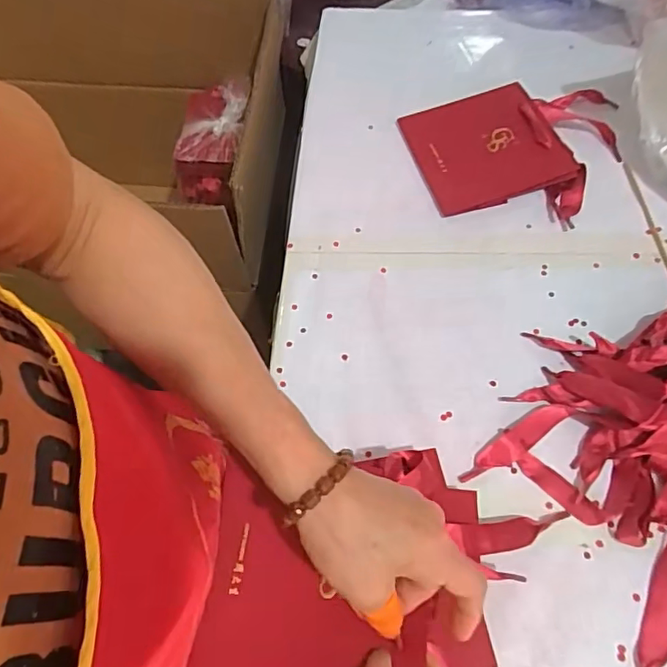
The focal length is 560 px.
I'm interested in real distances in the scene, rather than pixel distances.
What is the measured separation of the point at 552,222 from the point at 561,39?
0.965ft

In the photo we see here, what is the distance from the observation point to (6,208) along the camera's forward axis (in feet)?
0.772

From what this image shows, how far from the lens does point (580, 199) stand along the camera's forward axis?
0.552 meters

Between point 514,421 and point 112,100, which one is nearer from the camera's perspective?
point 514,421

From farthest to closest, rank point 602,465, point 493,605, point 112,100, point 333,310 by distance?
point 112,100 → point 333,310 → point 602,465 → point 493,605

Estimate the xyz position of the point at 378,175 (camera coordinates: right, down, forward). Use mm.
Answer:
(48, -169, 599)

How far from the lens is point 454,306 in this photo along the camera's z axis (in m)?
0.503

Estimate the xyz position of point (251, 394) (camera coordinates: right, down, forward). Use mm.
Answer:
(-42, 31, 283)

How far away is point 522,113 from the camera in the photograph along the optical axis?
0.584 m

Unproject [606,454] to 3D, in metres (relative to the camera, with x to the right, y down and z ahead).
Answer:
(0.209, 0.092, 0.428)

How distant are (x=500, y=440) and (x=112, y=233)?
31.8 centimetres

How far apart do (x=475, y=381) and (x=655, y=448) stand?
140 millimetres

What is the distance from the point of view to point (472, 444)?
0.443m

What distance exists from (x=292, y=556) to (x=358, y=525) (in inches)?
3.85

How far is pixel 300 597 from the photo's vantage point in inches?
13.21

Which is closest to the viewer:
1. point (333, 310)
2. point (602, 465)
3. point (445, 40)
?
point (602, 465)

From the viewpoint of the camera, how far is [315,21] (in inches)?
32.12

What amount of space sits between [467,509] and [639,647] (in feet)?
0.466

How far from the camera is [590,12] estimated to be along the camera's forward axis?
2.177 ft

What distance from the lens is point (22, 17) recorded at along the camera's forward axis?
2.807 ft

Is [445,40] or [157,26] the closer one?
[445,40]

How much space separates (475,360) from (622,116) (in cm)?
35.6
